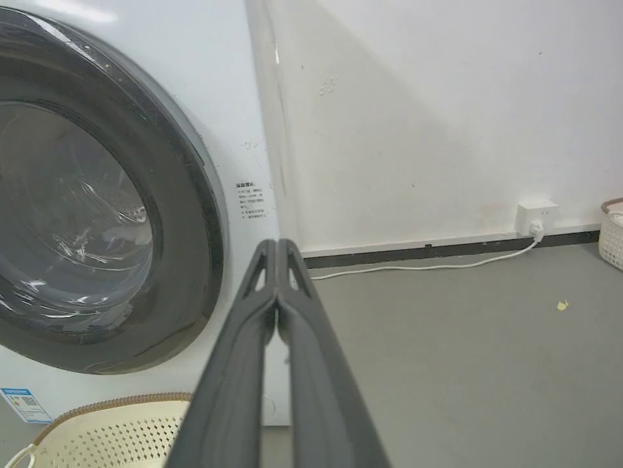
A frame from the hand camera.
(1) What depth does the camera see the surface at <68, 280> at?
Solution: about 0.462 m
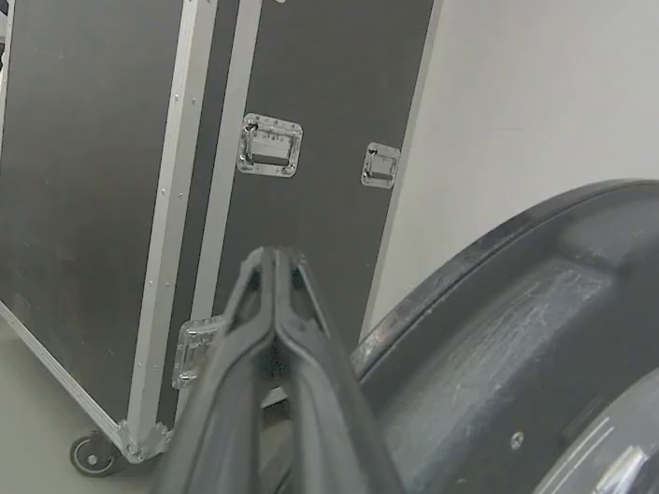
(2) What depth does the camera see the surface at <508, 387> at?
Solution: about 0.166 m
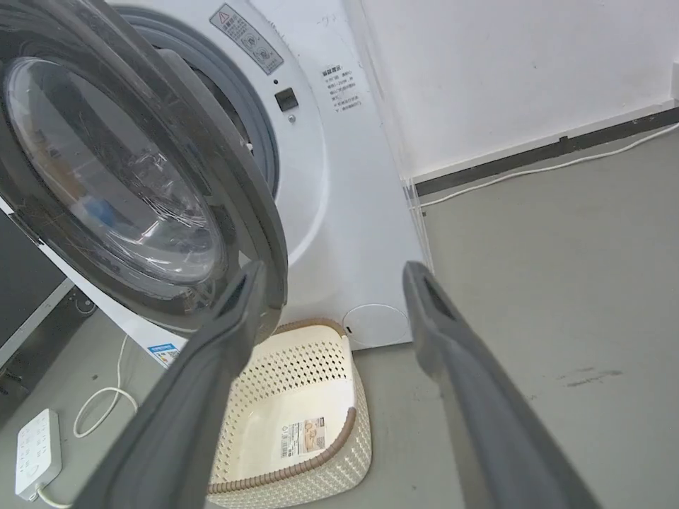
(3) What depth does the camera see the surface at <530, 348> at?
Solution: about 0.574 m
